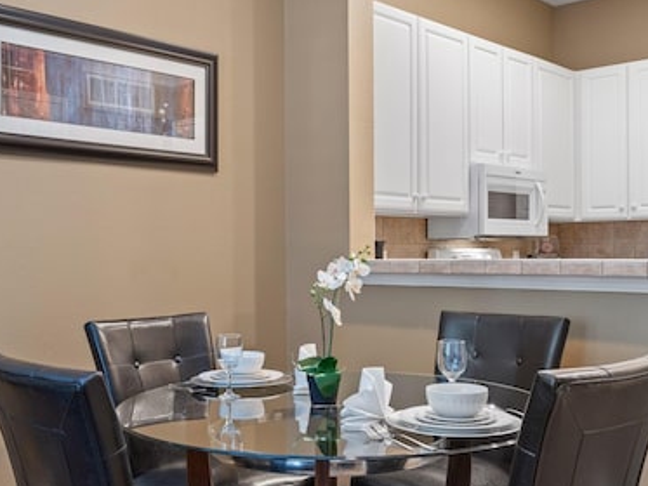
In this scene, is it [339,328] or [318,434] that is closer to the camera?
[318,434]

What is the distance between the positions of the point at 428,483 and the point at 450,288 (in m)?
1.07

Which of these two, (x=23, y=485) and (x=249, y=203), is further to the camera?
(x=249, y=203)

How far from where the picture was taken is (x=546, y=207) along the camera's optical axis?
4834mm

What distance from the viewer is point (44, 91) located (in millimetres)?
2776

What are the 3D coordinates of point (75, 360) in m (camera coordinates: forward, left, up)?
(2.88, 0.94, -0.45)

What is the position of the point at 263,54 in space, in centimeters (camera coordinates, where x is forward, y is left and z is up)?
(361, 29, 89)

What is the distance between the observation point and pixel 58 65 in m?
2.82

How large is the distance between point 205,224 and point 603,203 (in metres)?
3.02

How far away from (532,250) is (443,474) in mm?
3522

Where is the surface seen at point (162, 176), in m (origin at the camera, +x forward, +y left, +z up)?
(3.18, 0.67, 0.28)

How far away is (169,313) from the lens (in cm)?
319

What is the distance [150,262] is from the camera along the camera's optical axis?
3.13 metres

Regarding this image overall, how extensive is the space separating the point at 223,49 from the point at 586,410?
2590 mm

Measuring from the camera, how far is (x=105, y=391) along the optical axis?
1299 millimetres

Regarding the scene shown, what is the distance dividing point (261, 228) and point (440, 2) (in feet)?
6.57

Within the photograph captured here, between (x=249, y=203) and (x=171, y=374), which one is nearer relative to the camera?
(x=171, y=374)

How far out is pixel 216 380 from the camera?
219 centimetres

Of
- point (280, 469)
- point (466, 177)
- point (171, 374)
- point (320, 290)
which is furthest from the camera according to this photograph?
point (466, 177)

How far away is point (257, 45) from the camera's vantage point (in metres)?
3.59

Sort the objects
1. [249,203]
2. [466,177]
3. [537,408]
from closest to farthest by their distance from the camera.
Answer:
1. [537,408]
2. [249,203]
3. [466,177]

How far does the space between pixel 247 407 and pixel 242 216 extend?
65.3 inches

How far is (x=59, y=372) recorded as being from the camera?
4.29 feet
